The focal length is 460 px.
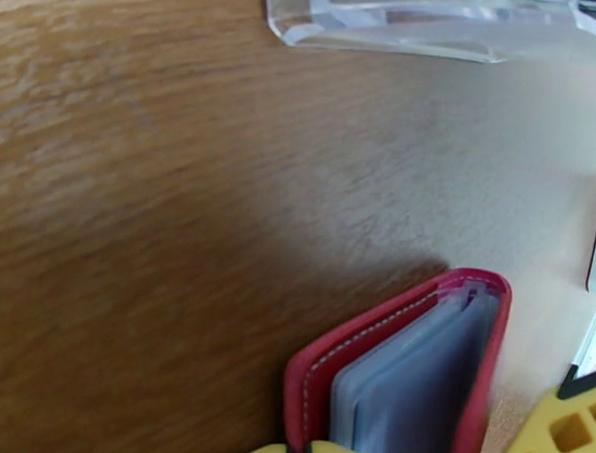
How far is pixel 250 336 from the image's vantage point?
0.079 m

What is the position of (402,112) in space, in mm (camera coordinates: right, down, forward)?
(23, -25, 99)

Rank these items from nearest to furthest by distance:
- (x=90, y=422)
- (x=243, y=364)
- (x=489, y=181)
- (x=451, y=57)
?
(x=90, y=422), (x=243, y=364), (x=451, y=57), (x=489, y=181)

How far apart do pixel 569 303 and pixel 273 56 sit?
34.0 centimetres

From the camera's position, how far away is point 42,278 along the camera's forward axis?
0.051m

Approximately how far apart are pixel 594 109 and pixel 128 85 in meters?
0.355

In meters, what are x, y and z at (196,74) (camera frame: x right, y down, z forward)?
(-0.015, -0.022, 0.062)

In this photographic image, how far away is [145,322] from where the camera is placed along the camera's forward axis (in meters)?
0.063

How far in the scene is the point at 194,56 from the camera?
0.199 feet

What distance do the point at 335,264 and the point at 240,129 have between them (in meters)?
0.035

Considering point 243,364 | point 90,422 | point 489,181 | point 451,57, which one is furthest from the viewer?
point 489,181

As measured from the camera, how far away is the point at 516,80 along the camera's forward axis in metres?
0.147

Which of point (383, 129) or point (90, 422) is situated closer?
point (90, 422)

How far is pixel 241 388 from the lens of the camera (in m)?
0.079

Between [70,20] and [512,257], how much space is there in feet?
0.574

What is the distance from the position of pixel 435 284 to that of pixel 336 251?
41 millimetres

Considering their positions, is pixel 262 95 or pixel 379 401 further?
pixel 379 401

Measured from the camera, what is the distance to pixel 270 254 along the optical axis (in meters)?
0.078

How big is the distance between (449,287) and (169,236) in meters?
0.085

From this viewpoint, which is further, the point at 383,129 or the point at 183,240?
the point at 383,129

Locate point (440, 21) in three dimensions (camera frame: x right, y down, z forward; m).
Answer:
(0.022, -0.031, 0.062)

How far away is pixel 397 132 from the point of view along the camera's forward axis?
0.098 m

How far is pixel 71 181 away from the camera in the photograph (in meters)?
0.052
